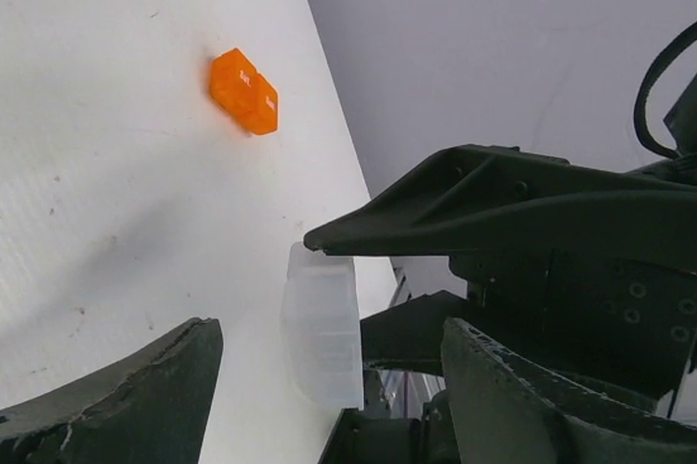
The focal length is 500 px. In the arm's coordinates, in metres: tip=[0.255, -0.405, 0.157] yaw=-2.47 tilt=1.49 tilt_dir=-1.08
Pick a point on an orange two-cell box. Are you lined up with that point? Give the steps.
Orange two-cell box: pixel (241, 91)
Going straight down, the gripper lands at: (327, 327)
Gap right in the image: about 0.068 m, ignoring height (the point only appears left of the landing spot because of the viewpoint)
Gap up in the image: about 0.221 m
Image right, in the arm's axes = (cos(yaw), sin(yaw)) = (cos(-2.47), sin(-2.47)) = (-0.783, -0.622)
Image up, in the arm's axes = (-sin(yaw), cos(yaw)) = (0.622, -0.783)
Move = gap right * image right + gap up * image up = 0.068 * (-0.783, -0.622) + 0.221 * (0.622, -0.783) = (0.084, -0.215) m
New position = tip + move = (0.255, -0.405) + (0.084, -0.215) = (0.339, -0.620) m
Distance to move = sqrt(0.084^2 + (-0.215)^2) = 0.231 m
Lined up (within 0.02 m)? 0.231 >= 0.02, so no
